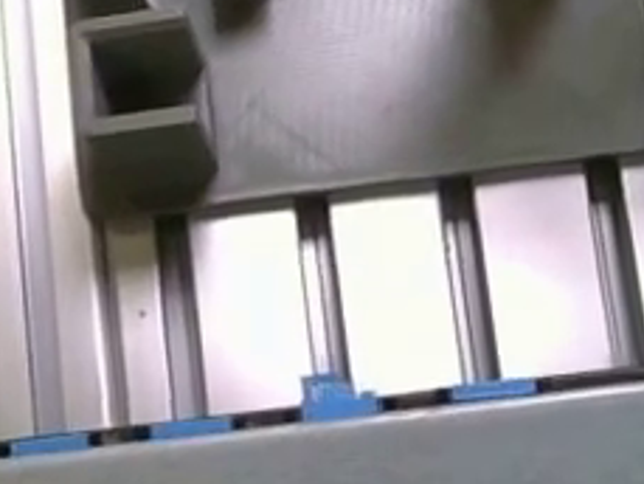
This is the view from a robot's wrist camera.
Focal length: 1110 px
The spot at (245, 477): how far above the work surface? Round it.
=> It's 7 inches up.
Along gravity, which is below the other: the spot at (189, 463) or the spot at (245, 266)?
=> It's the spot at (245, 266).
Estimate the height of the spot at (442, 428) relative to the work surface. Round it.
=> Its height is 7 inches.
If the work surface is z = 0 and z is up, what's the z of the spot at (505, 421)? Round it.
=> Its height is 7 inches.
